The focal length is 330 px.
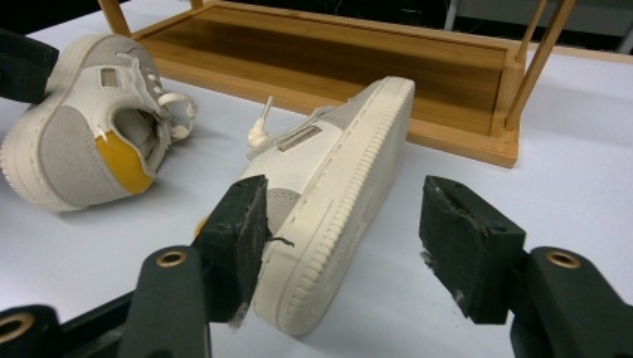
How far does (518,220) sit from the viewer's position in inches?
7.91

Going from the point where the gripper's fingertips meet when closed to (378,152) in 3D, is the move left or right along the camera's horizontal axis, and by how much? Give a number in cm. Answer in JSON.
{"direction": "right", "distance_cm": 2.1}

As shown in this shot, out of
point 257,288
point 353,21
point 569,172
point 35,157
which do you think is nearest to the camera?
point 257,288

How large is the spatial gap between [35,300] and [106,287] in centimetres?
3.6

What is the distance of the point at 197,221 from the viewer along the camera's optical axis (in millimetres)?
207

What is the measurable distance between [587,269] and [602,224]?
185 millimetres

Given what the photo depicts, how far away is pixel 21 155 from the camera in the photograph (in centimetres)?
17.6

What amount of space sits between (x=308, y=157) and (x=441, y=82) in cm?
22.4

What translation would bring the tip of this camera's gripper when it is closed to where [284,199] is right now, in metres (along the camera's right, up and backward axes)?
(-0.022, -0.002, -0.029)

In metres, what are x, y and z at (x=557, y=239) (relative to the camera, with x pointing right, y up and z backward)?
(0.142, -0.036, -0.190)

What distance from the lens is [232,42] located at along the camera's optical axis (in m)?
0.405

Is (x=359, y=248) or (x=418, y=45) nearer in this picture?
(x=359, y=248)

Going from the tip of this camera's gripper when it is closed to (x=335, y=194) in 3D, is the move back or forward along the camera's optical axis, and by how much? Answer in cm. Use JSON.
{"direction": "forward", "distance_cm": 2.8}

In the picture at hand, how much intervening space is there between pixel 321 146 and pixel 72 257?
0.530 feet

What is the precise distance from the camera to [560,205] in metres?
0.209

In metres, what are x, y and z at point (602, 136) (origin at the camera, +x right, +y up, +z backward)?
(0.231, 0.034, -0.260)

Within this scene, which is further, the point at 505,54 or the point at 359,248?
the point at 505,54

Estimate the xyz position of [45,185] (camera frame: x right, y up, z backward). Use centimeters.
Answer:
(-15.1, -0.4, -18.0)

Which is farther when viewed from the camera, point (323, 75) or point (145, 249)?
point (323, 75)

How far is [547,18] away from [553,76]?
1.539m

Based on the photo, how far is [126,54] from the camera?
0.236 meters

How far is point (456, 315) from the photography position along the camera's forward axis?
0.524 feet

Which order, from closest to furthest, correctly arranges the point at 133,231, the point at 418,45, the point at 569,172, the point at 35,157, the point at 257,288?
the point at 257,288
the point at 35,157
the point at 133,231
the point at 569,172
the point at 418,45

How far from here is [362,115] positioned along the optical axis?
167mm

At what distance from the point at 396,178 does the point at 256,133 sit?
107 millimetres

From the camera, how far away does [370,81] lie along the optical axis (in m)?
0.324

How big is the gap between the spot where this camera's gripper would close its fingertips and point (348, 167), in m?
0.039
